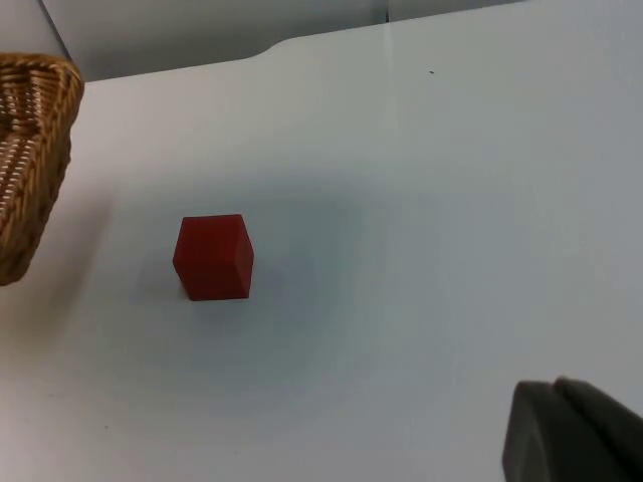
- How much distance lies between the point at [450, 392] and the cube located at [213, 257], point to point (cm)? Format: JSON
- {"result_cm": 19.9}
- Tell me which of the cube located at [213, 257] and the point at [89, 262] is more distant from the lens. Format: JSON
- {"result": "point at [89, 262]"}
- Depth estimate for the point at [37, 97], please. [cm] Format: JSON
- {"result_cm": 45.2}
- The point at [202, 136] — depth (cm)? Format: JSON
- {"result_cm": 65.3}
